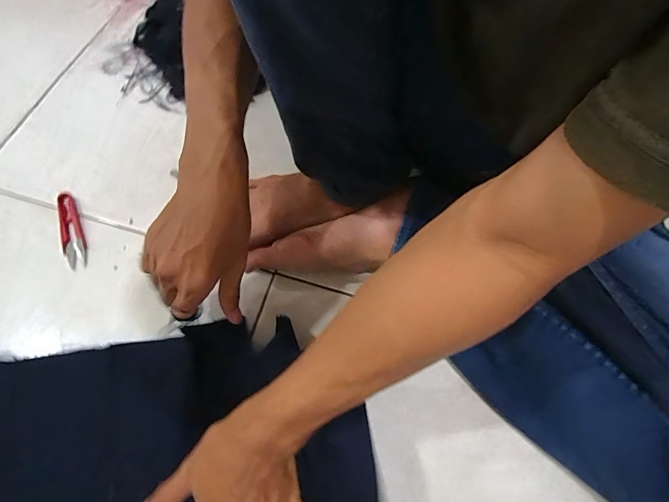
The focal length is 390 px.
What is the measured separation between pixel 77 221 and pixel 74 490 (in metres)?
0.28

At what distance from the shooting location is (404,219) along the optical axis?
16.42 inches

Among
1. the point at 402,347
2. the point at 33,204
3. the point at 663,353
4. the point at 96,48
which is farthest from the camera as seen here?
the point at 96,48

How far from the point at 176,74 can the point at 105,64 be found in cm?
11.0

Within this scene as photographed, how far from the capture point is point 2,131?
1.595ft

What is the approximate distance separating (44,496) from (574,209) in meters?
0.46

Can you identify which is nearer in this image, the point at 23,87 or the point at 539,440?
the point at 539,440

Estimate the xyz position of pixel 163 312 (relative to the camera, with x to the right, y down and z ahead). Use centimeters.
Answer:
(-18.5, 6.6, 40.2)

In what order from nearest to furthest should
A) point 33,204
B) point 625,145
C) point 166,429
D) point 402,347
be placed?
1. point 625,145
2. point 402,347
3. point 166,429
4. point 33,204

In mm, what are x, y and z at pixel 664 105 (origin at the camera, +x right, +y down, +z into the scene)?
(126, -56, 159)

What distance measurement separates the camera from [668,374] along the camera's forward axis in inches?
12.23

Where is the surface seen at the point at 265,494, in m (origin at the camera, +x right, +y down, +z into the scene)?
(-0.057, 0.198, 0.308)

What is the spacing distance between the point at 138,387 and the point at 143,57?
475mm

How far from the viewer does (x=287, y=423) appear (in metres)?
0.29

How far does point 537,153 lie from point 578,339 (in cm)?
22.1

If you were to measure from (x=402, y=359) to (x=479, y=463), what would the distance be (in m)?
0.20

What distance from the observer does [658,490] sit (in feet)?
1.03

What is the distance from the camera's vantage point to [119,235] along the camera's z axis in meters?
0.44

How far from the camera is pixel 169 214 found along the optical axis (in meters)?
0.31

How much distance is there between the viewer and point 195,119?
0.32 meters

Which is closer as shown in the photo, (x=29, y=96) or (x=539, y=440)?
(x=539, y=440)

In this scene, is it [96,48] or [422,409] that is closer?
[422,409]

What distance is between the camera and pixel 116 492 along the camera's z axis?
0.33m
